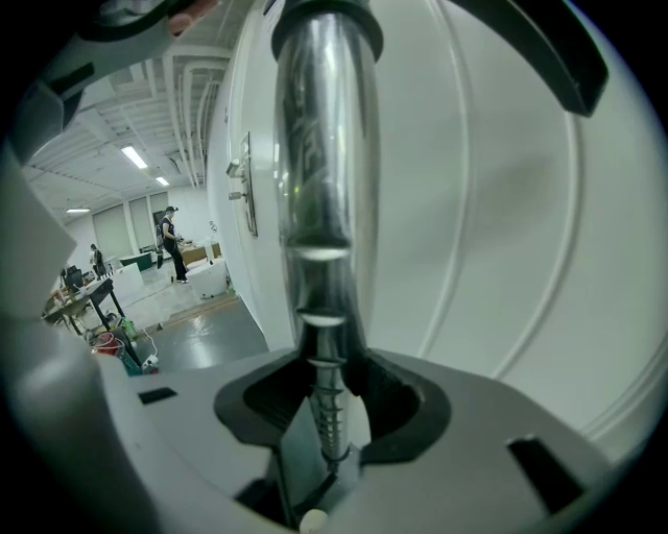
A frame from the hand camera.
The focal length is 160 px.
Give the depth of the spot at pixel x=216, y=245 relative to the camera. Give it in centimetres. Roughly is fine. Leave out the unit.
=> 269
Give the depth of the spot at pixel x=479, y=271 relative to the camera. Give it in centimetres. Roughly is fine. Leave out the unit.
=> 9
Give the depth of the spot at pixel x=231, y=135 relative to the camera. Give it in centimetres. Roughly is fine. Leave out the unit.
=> 42
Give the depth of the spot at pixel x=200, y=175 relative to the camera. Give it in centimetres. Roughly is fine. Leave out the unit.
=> 325
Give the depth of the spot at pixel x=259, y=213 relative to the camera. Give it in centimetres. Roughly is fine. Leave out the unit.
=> 40
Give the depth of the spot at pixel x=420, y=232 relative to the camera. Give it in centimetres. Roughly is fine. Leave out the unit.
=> 12
